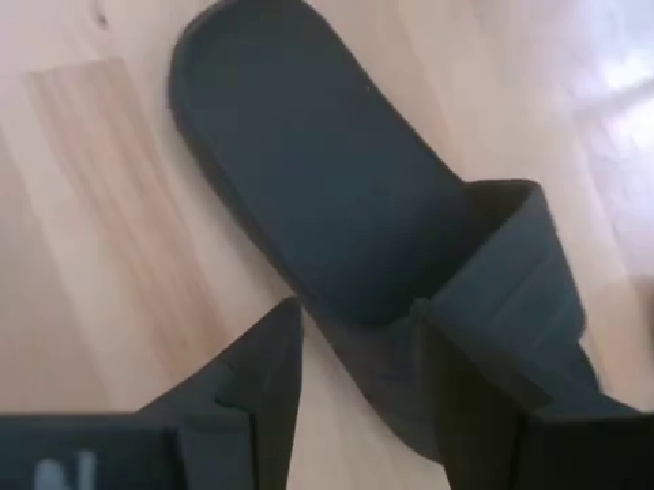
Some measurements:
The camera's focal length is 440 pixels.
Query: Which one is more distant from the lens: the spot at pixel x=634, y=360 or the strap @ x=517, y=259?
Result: spot at pixel x=634, y=360
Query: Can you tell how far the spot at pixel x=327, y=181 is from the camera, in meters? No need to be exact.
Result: 0.17
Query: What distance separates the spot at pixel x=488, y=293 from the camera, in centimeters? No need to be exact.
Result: 15
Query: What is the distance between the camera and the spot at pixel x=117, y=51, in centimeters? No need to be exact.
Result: 17
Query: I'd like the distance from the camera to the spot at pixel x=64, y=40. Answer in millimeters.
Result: 164
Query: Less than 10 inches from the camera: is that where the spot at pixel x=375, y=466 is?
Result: Yes
